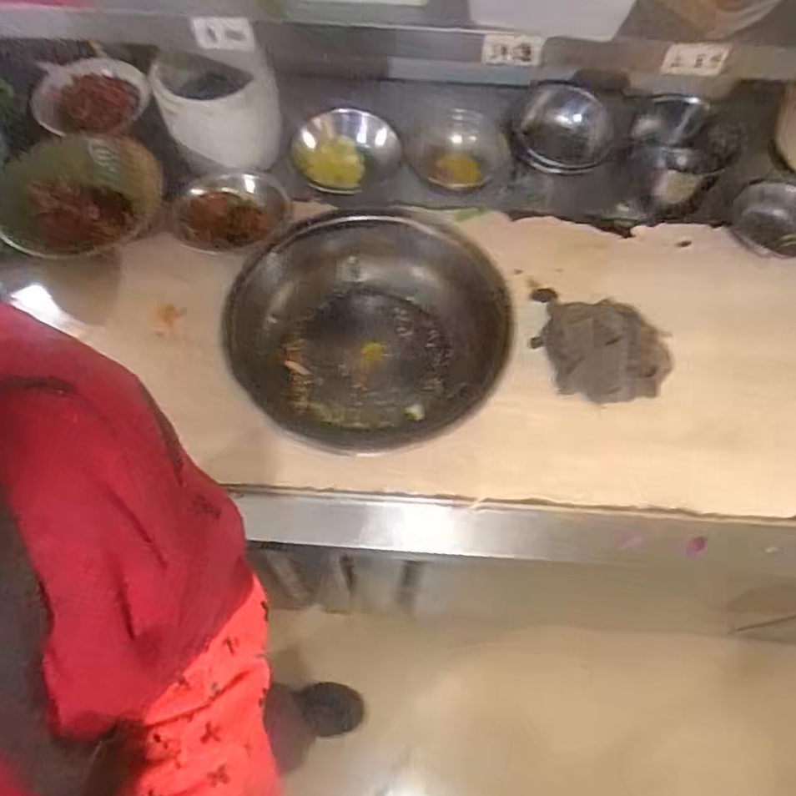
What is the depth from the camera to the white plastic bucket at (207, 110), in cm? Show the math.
Opposite edges: (154, 100), (280, 101)
Real size across the view: about 18.4 cm
Size in pixels = sqrt((280 - 154)^2 + (101 - 100)^2) = 126 px
Focal length: about 650 px
Distance = focal length * real size / size in pixels = 650 * 18.4 / 126 = 94.9 cm
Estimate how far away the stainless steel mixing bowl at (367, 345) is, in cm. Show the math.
Opposite edges: (221, 329), (514, 331)
Real size across the view: about 37.0 cm
Size in pixels = sqrt((514 - 221)^2 + (331 - 329)^2) = 293 px
Distance = focal length * real size / size in pixels = 650 * 37.0 / 293 = 82.1 cm
